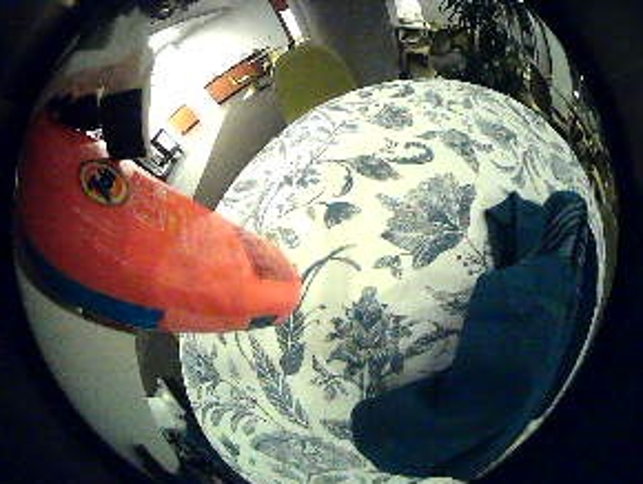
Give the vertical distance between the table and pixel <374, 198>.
It's 0.0 cm up.

